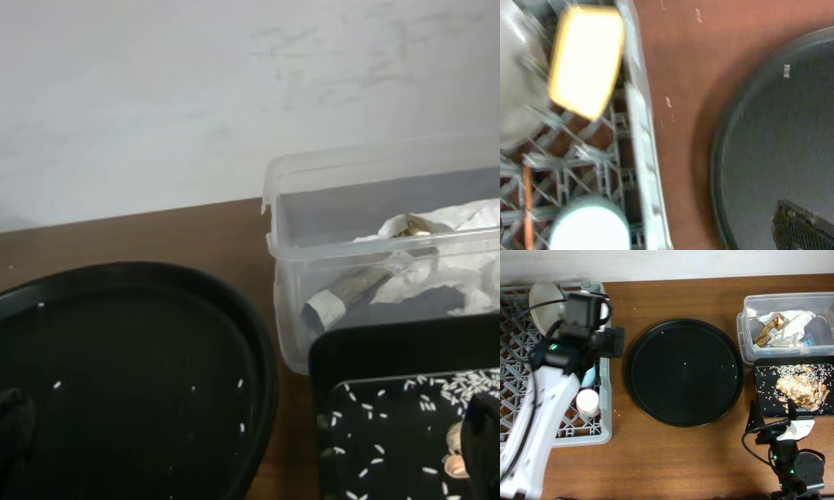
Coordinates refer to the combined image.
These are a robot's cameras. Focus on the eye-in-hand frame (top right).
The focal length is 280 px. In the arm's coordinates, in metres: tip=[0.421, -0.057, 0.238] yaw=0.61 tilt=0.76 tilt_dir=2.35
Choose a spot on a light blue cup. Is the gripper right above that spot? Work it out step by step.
Light blue cup: at (588, 237)
Spot straight below the gripper: (671, 206)
Offset right in the image ≈ -0.057 m
Offset up in the image ≈ -0.021 m
Image right, in the arm's axes = (cos(yaw), sin(yaw)) = (cos(0.61), sin(0.61)) = (0.820, 0.573)
Image up, in the arm's axes = (-sin(yaw), cos(yaw)) = (-0.573, 0.820)
Move = offset right × image right + offset up × image up = -0.057 × (0.820, 0.573) + (-0.021) × (-0.573, 0.820) = (-0.035, -0.050) m
Goal = tip + move = (0.421, -0.057) + (-0.035, -0.050) = (0.386, -0.107) m
Length of the move = √((-0.035)² + (-0.050)²) = 0.061 m
Lined up (within 0.02 m)? 0.061 ≥ 0.02, so no
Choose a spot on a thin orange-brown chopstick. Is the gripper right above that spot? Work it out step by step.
Thin orange-brown chopstick: at (527, 212)
Spot straight below the gripper: (671, 206)
Offset right in the image ≈ -0.168 m
Offset up in the image ≈ -0.008 m
Image right, in the arm's axes = (cos(yaw), sin(yaw)) = (cos(0.61), sin(0.61)) = (0.820, 0.573)
Image up, in the arm's axes = (-sin(yaw), cos(yaw)) = (-0.573, 0.820)
Move = offset right × image right + offset up × image up = -0.168 × (0.820, 0.573) + (-0.008) × (-0.573, 0.820) = (-0.133, -0.103) m
Goal = tip + move = (0.421, -0.057) + (-0.133, -0.103) = (0.288, -0.160) m
Length of the move = √((-0.133)² + (-0.103)²) = 0.168 m
Lined up (within 0.02 m)? 0.168 ≥ 0.02, so no
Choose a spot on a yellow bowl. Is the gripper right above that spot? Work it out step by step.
Yellow bowl: at (587, 57)
Spot straight below the gripper: (671, 206)
Offset right in the image ≈ -0.069 m
Offset up in the image ≈ 0.134 m
Image right, in the arm's axes = (cos(yaw), sin(yaw)) = (cos(0.61), sin(0.61)) = (0.820, 0.573)
Image up, in the arm's axes = (-sin(yaw), cos(yaw)) = (-0.573, 0.820)
Move = offset right × image right + offset up × image up = -0.069 × (0.820, 0.573) + 0.134 × (-0.573, 0.820) = (-0.133, 0.070) m
Goal = tip + move = (0.421, -0.057) + (-0.133, 0.070) = (0.288, 0.013) m
Length of the move = √((-0.133)² + 0.070²) = 0.150 m
Lined up (within 0.02 m)? 0.150 ≥ 0.02, so no
